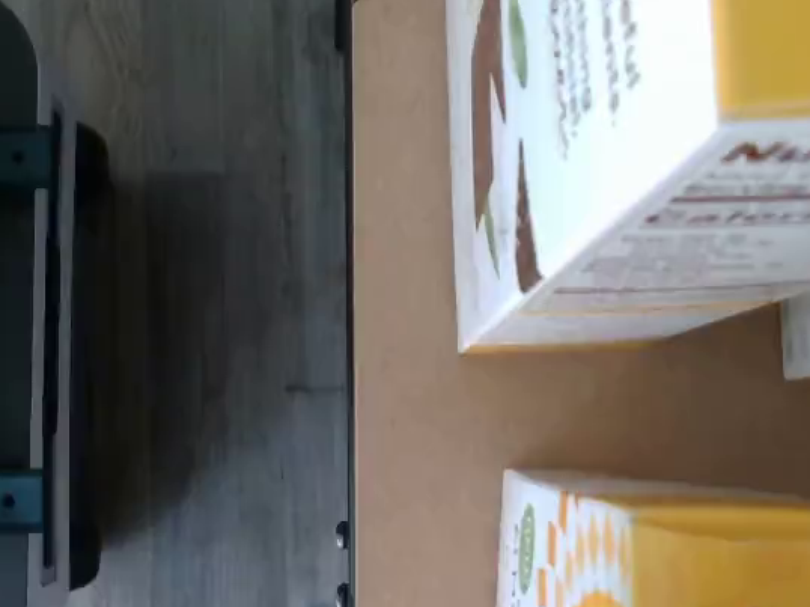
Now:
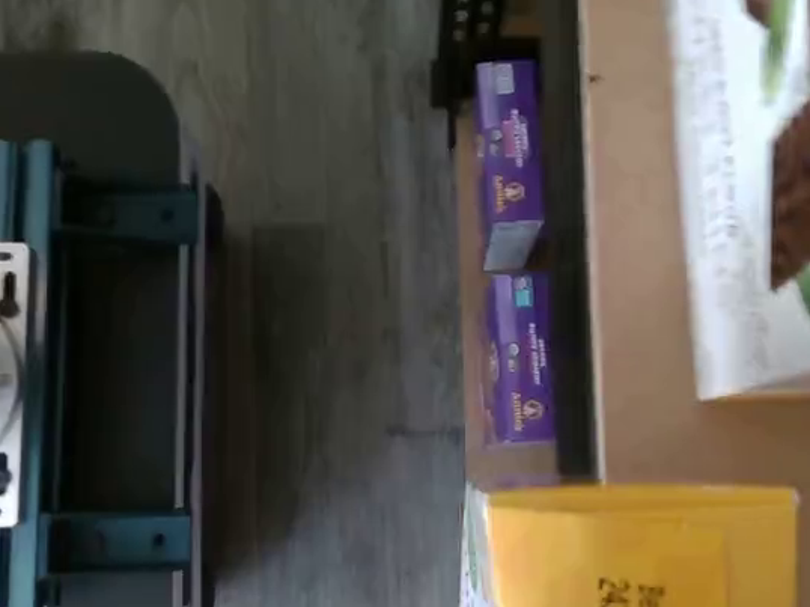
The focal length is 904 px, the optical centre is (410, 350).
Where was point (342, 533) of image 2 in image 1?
[239, 492]
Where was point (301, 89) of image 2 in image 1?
[199, 29]
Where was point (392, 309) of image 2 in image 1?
[293, 262]
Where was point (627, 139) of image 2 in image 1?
[393, 66]
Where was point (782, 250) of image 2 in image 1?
[477, 183]
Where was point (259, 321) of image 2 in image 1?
[153, 273]
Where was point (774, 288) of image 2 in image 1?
[477, 227]
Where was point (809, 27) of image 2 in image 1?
out of view
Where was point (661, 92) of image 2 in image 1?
[432, 15]
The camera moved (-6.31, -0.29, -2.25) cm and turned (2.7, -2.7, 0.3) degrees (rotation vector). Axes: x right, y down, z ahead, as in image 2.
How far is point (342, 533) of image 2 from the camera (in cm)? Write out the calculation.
Match in image 1: (239, 492)
Lens distortion: small
Corrected for the turn = (239, 492) rotated by (-2.7, 2.7, -0.3) degrees = (282, 536)
Parallax in x = 282 - 342 = -60 px
Pixels from centre = 282 - 410 = -128 px
Depth = (focal length * move right - pixels from centre * move ahead) / parallax = (904 * (-6.31) - (-128) * (-2.25)) / (-60) = (-5704.24 - 288) / (-60) = -5992.24 / (-60) = 99.9 cm
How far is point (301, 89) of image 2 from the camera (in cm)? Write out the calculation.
Match in image 1: (199, 29)
Lens distortion: small
Corrected for the turn = (199, 29) rotated by (-2.7, 2.7, -0.3) degrees = (245, 80)
Parallax in x = 245 - 301 = -56 px
Pixels from centre = 245 - 410 = -165 px
Depth = (focal length * move right - pixels from centre * move ahead) / parallax = (904 * (-6.31) - (-165) * (-2.25)) / (-56) = (-5704.24 - 371.25) / (-56) = -6075.49 / (-56) = 108.5 cm
